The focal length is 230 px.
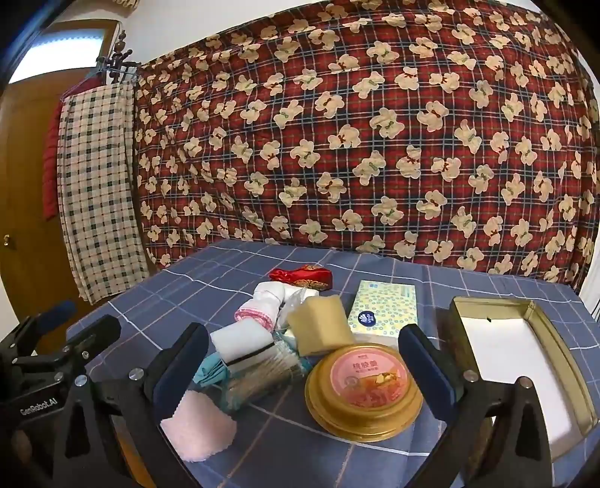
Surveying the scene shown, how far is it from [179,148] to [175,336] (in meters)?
0.64

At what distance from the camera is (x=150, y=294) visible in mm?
418

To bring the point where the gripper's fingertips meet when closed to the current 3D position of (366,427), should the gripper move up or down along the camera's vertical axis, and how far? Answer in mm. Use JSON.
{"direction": "down", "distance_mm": 105}

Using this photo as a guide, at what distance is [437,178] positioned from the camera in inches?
17.05

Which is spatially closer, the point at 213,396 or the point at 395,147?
the point at 213,396

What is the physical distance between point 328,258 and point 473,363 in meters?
0.43

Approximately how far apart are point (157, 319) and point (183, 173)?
0.60 m

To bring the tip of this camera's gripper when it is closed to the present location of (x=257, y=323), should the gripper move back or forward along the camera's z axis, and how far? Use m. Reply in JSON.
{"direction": "forward", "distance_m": 0.122}

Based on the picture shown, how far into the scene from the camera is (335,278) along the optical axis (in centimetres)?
48.0

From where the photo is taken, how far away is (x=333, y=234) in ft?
1.94

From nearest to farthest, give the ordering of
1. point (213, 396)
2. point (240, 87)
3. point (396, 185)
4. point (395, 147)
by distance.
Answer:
point (213, 396)
point (395, 147)
point (396, 185)
point (240, 87)

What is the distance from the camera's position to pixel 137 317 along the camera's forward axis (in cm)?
34.1

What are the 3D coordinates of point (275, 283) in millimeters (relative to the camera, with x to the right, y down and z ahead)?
(-43, 41, 365)

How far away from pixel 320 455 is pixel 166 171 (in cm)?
96.4

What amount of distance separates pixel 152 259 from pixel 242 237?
0.51m

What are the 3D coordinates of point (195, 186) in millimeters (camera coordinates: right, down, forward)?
(-380, -258, 729)

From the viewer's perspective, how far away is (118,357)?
0.25 meters

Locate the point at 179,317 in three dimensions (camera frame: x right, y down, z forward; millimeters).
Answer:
(-219, 103, 358)

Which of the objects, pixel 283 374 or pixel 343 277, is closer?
pixel 283 374

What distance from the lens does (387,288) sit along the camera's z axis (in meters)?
0.33

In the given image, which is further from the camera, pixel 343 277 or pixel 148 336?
pixel 343 277

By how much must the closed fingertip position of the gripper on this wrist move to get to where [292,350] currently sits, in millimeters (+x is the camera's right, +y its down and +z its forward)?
(-14, 75, 137)

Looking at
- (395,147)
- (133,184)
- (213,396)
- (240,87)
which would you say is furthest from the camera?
(133,184)

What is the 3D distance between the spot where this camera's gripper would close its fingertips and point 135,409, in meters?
0.10

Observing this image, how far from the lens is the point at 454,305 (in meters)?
0.28

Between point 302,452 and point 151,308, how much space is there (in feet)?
1.22

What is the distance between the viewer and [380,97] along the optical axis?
0.40 meters
